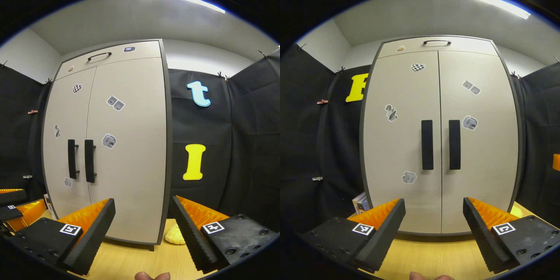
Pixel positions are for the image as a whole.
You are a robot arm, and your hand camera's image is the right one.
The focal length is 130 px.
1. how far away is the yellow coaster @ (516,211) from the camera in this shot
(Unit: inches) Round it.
17 inches.
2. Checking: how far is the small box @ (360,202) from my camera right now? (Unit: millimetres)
470 millimetres.
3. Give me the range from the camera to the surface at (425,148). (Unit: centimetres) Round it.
32 centimetres.
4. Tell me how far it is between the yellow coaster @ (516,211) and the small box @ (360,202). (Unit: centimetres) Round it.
83 centimetres.
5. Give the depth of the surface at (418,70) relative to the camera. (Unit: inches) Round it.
14 inches.
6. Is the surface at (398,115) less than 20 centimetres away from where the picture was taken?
No.
